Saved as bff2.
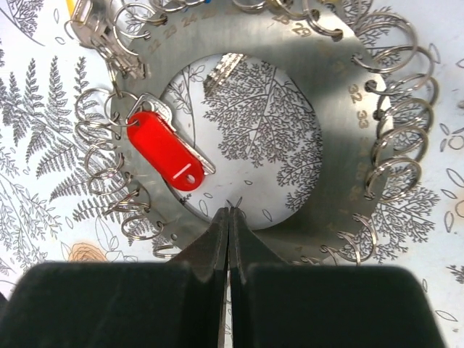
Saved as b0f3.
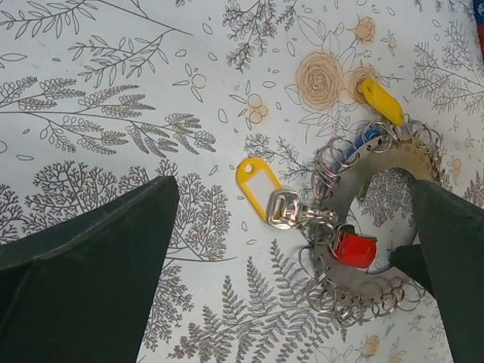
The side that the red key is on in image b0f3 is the right.
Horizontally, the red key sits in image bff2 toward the left.
